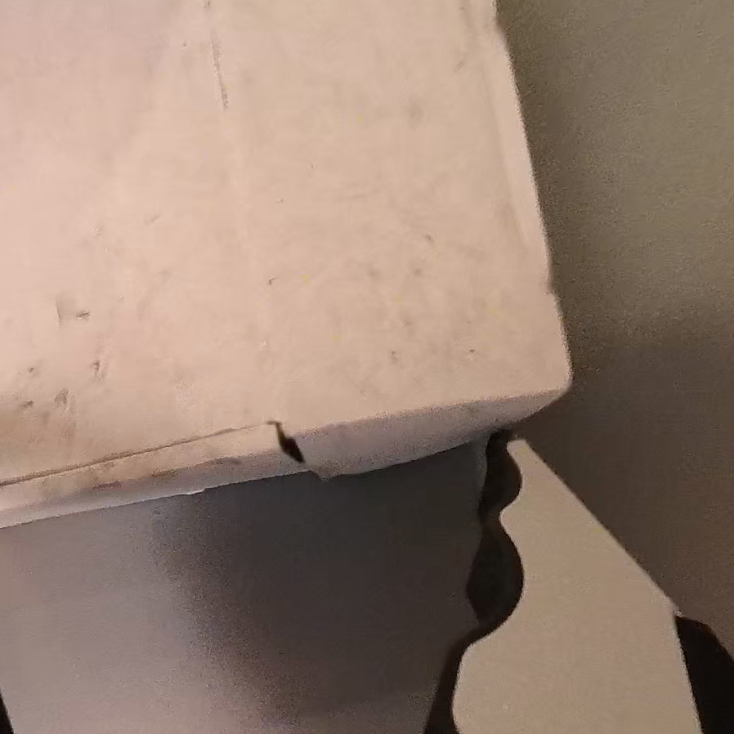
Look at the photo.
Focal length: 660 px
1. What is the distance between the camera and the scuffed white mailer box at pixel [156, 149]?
About 0.136 m
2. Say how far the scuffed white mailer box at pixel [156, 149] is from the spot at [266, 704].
About 0.135 m
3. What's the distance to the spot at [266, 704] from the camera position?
About 0.160 m
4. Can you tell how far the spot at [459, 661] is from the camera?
About 0.077 m
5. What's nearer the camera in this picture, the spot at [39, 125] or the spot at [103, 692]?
The spot at [39, 125]
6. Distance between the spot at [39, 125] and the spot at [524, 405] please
About 0.114 m
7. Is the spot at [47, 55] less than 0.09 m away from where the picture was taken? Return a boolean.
False
